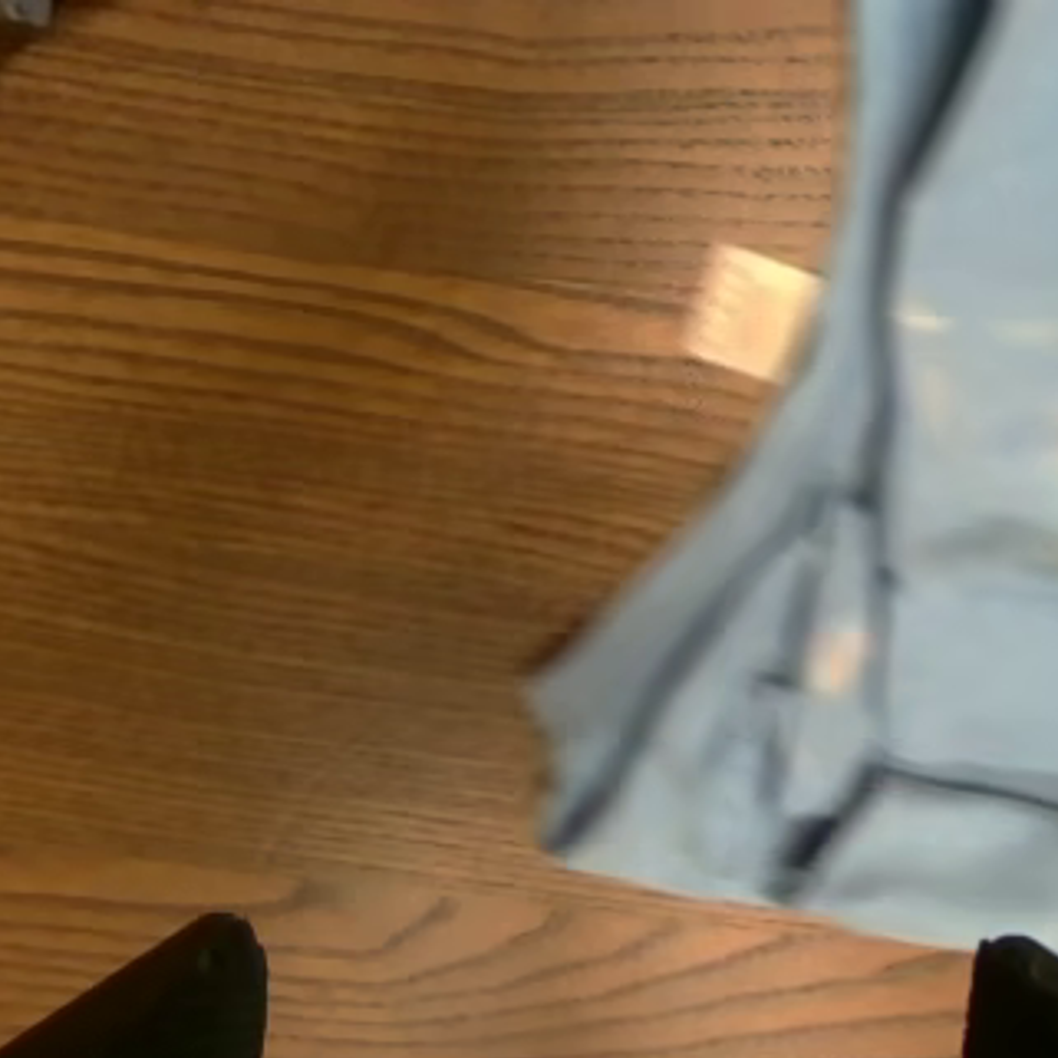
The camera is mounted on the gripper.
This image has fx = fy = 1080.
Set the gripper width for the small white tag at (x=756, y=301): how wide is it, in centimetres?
about 2.7 cm
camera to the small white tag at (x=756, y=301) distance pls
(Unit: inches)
about 9.7 in
